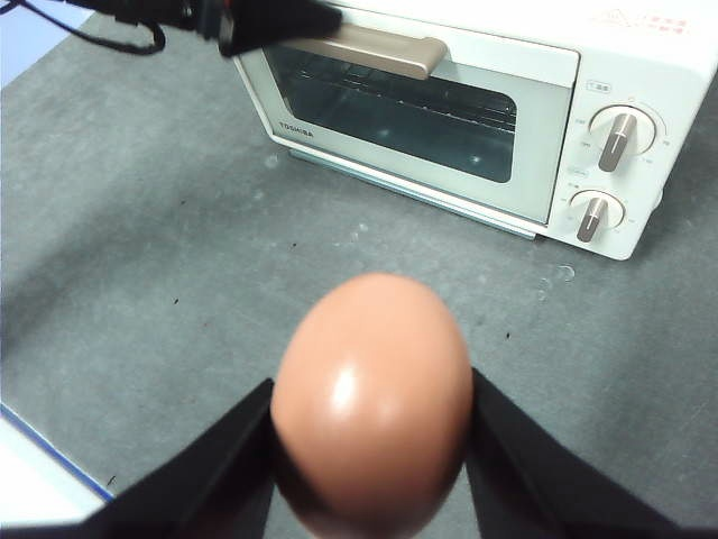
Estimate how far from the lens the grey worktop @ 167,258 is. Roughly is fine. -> Looks like 51 centimetres.
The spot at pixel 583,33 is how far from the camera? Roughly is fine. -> Somewhere near 27 centimetres.
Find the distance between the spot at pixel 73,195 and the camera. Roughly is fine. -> Approximately 58 centimetres.
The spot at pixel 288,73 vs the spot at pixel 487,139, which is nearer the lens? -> It looks like the spot at pixel 487,139 is nearer.
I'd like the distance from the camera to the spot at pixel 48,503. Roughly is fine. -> The depth is 39 centimetres.
